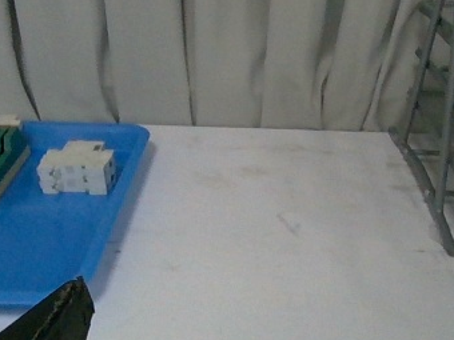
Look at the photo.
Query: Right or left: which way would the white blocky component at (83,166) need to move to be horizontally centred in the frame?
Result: Right
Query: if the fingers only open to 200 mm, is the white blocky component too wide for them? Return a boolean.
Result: False
